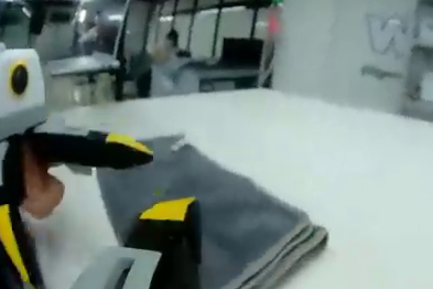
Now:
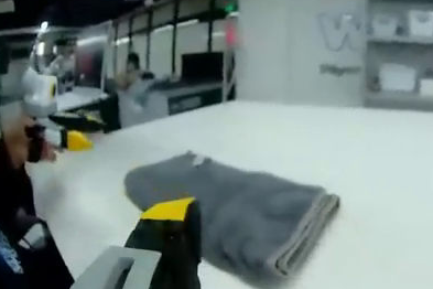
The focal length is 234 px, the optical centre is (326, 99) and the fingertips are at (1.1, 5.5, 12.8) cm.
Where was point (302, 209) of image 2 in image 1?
[272, 239]
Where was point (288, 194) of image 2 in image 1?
[261, 214]
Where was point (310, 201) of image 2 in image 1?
[284, 231]
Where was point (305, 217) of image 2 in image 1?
[271, 251]
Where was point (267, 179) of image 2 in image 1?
[244, 186]
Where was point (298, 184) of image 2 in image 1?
[278, 203]
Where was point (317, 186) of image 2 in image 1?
[301, 212]
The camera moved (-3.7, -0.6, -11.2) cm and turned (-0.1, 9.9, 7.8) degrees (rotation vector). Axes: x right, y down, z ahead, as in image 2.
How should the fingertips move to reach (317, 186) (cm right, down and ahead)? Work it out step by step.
In image 1: (301, 212)
Lens distortion: significant, but it mostly cancels in the depth
Corrected for the turn = (301, 212) rotated by (0.1, -9.9, -7.8) degrees = (275, 220)
Shift in x = 275 − 317 = -42 px
Pixels from centre = 275 − 326 = -51 px
Depth = (focal length × move right − pixels from centre × move ahead) / shift = (234 × (-3.7) − (-51) × (-11.2)) / (-42) = (-865.8 − 571.2) / (-42) = -1437 / (-42) = 34.2 cm
Right of the camera ≈ -1.3 cm
Down from the camera ≈ 13.5 cm
From the fingertips = (right, down, depth) − fingertips = (-1.3, 13.5, 34.2) − (1.1, 5.5, 12.8) = (-2.4, 8.0, 21.4) cm
Would closing now pinch that exact spot? no
